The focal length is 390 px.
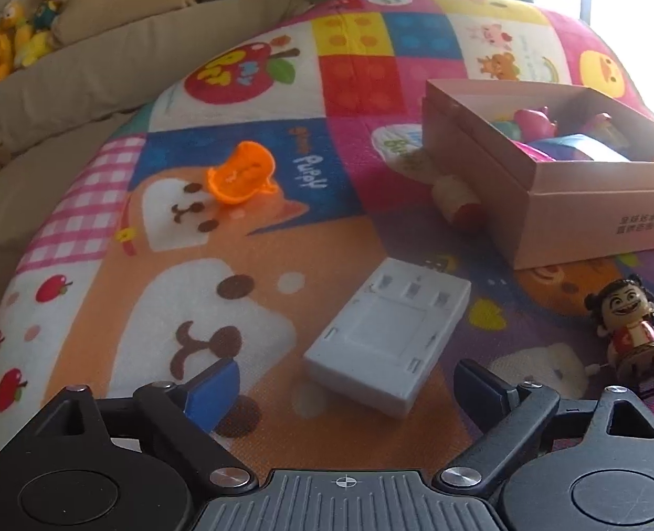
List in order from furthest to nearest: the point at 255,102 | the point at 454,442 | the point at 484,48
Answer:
the point at 484,48 → the point at 255,102 → the point at 454,442

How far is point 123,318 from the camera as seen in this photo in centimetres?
20.5

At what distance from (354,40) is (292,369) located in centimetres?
43.1

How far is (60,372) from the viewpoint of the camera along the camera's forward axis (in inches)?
6.73

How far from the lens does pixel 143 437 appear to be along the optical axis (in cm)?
7.6

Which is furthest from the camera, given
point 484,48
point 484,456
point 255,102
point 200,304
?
point 484,48

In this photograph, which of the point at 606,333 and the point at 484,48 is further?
the point at 484,48

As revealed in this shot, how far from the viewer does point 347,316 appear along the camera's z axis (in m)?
0.17

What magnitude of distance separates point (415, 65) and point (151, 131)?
0.33 meters

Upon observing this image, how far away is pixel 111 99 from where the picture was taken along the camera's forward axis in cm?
96.4

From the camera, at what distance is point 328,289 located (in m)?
0.21

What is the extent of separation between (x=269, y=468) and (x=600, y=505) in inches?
4.72

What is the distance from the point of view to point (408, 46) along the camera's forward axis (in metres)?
0.45

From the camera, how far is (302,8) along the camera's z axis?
2.972 ft

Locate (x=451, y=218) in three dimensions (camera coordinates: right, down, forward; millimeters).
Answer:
(78, -30, 238)

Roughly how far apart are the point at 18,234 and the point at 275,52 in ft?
1.81

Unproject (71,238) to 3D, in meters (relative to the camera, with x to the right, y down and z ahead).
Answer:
(-0.211, -0.022, 0.274)

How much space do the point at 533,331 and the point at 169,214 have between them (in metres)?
0.27

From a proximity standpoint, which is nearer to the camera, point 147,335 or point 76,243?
point 147,335

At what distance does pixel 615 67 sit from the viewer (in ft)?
1.60

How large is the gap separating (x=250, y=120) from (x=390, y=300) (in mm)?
304

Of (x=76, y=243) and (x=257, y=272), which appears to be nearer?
(x=257, y=272)

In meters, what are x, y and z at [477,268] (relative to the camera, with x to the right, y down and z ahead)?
(0.086, 0.002, 0.214)
